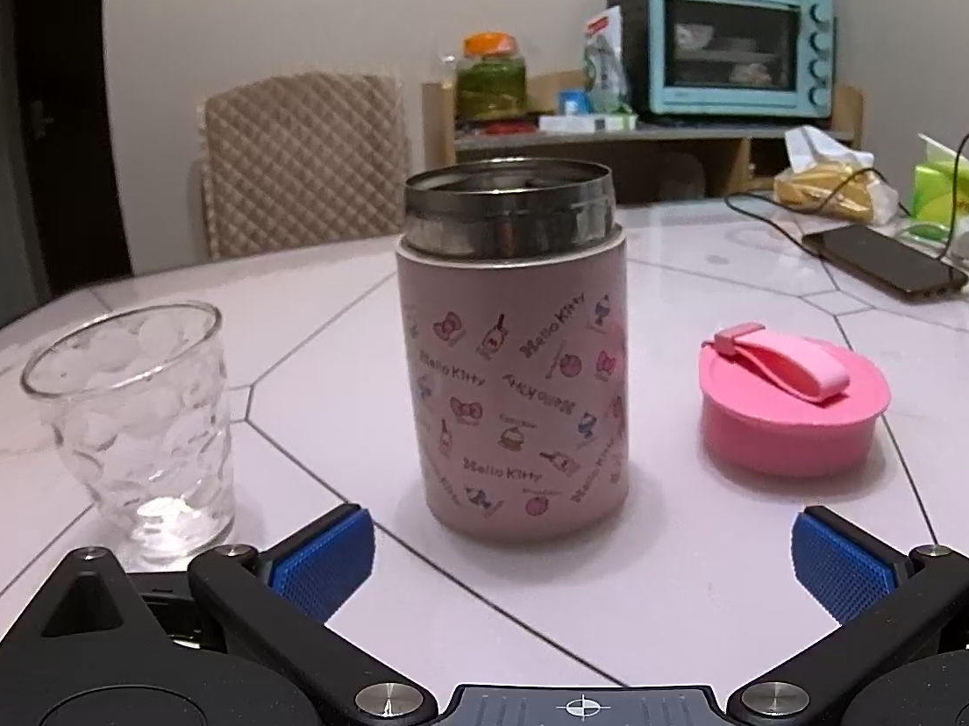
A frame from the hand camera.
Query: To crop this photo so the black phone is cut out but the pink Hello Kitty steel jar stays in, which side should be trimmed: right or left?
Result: Right.
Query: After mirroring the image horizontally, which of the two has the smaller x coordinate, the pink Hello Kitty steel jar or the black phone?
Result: The black phone.
